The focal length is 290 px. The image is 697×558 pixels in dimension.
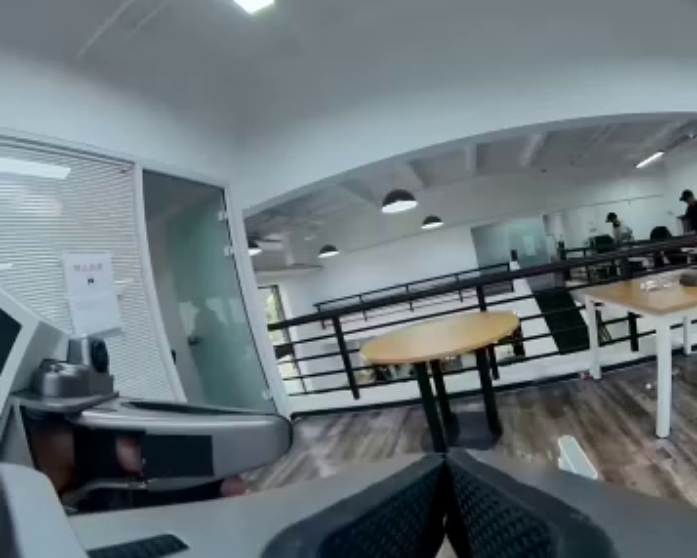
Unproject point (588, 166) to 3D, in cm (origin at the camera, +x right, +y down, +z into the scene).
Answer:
(452.7, -241.3, 438.6)

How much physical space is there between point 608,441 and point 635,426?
22.5 cm

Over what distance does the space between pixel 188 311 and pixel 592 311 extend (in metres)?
3.439

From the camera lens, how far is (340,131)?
97.81 inches

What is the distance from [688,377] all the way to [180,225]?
4.296 meters

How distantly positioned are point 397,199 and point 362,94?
1672mm

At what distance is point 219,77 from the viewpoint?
2.851m

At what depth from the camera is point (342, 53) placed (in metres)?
2.400

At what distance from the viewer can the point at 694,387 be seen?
0.950 m

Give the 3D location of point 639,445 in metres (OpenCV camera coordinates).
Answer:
(1.394, 0.854, 0.855)

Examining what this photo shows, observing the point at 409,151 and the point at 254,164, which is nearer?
the point at 409,151

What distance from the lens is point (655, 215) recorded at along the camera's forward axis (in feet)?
11.689

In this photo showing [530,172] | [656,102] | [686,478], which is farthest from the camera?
[530,172]

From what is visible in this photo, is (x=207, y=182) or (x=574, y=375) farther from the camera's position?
(x=207, y=182)

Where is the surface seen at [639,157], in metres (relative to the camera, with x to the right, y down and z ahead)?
(5.411, -2.661, 3.750)

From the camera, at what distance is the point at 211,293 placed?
109.36 inches

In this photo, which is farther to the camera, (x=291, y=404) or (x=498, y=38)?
(x=291, y=404)

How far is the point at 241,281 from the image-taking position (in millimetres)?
2774

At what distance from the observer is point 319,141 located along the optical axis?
2574 mm

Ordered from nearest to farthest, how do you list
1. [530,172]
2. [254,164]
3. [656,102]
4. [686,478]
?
[686,478] → [656,102] → [254,164] → [530,172]

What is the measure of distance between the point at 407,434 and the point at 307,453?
0.779m

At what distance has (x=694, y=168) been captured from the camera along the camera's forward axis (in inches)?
108.77

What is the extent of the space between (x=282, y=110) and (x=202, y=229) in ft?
4.196
